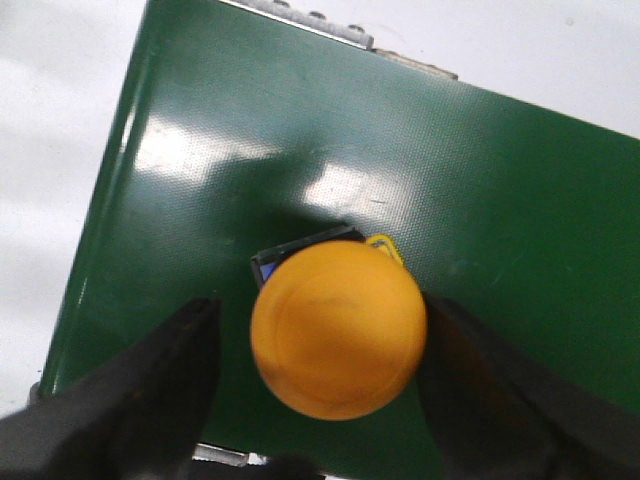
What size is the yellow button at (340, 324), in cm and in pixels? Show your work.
Actual size ≈ 4.0 cm
Edges: (298, 410), (377, 250)
Size in pixels = √((377 - 298)² + (410 - 250)²) = 178 px
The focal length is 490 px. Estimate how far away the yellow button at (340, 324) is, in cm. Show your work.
Distance = focal length × actual size / size in pixels = 490 × 4.0 / 178 = 11.0 cm
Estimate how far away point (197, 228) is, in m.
0.172
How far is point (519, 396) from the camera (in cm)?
7.9
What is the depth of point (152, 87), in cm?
16.7
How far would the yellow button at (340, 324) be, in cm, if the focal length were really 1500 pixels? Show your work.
Distance = focal length × actual size / size in pixels = 1500 × 4.0 / 178 = 33.7 cm
